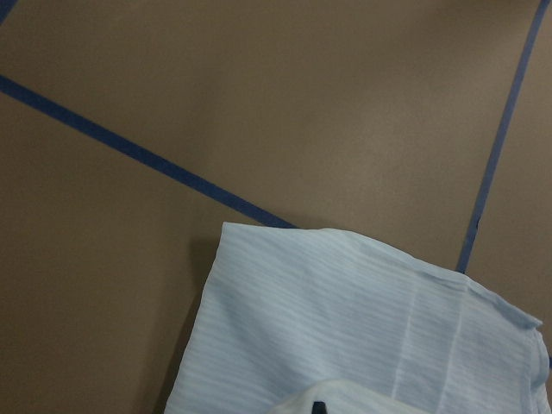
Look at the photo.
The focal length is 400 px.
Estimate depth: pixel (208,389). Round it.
24 centimetres
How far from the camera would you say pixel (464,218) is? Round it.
35 centimetres
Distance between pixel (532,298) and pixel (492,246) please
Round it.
6 centimetres
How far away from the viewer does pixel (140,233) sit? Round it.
27 centimetres
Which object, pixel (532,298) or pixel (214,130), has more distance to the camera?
pixel (532,298)
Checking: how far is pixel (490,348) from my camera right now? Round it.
32 centimetres
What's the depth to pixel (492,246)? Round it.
36 centimetres
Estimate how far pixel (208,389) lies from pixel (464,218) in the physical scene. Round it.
25 centimetres
